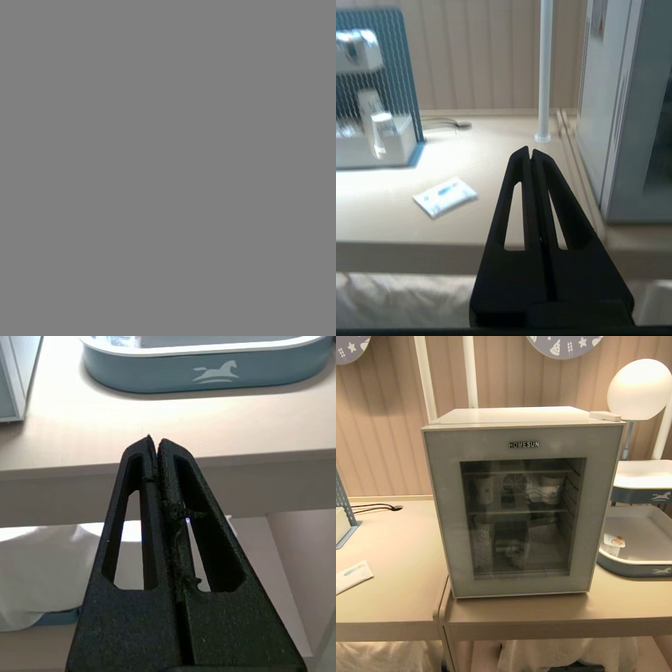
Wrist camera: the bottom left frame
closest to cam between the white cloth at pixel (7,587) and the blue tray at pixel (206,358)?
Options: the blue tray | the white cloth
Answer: the blue tray
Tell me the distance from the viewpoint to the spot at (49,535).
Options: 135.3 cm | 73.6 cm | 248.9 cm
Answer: 73.6 cm
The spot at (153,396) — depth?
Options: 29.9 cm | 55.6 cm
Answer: 55.6 cm
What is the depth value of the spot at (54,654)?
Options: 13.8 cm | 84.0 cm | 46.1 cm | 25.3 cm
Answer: 84.0 cm
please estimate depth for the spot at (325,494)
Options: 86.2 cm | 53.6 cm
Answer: 53.6 cm
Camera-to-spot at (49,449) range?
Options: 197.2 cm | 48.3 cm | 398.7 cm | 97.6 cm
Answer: 48.3 cm
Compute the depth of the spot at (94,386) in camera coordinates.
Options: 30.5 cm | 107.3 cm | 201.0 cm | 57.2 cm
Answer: 57.2 cm
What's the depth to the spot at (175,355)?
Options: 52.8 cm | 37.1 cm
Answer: 52.8 cm
